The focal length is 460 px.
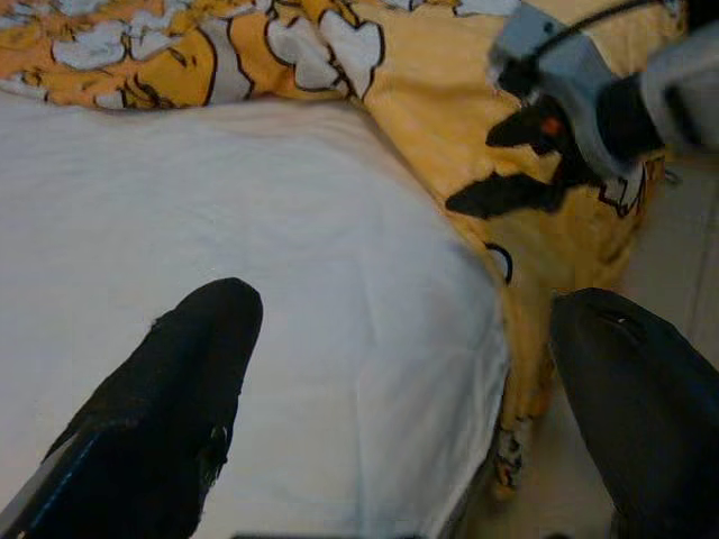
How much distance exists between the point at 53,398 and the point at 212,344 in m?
0.30

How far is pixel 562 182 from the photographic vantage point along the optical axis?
295mm

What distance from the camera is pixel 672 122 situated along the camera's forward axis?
8.81 inches

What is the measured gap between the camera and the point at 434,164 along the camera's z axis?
0.40 meters

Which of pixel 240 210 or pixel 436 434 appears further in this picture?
pixel 240 210

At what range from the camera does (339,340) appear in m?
0.32

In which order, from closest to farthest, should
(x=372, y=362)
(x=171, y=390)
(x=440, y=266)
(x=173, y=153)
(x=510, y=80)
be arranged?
(x=171, y=390)
(x=510, y=80)
(x=372, y=362)
(x=440, y=266)
(x=173, y=153)

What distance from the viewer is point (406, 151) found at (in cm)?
41.1

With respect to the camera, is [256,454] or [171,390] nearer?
[171,390]

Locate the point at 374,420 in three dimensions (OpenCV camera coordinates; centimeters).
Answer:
(0.5, 9.6, 29.2)

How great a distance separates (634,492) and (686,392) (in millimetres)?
18

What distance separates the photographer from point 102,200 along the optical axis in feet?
1.46

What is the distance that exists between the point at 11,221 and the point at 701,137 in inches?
21.84

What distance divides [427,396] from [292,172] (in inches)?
9.74

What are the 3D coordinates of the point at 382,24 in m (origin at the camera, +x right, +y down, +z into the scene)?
(0.016, -0.259, 0.472)

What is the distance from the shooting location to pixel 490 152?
0.41 metres

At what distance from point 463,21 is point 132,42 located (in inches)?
19.44

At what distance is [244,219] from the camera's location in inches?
15.79

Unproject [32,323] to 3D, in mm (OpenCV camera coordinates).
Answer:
(-258, 40, 347)

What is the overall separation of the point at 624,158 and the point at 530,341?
19.1 centimetres

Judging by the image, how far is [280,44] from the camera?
19.04 inches

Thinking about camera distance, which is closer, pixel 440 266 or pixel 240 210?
pixel 440 266

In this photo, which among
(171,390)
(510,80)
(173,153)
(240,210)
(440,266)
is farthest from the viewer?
(173,153)
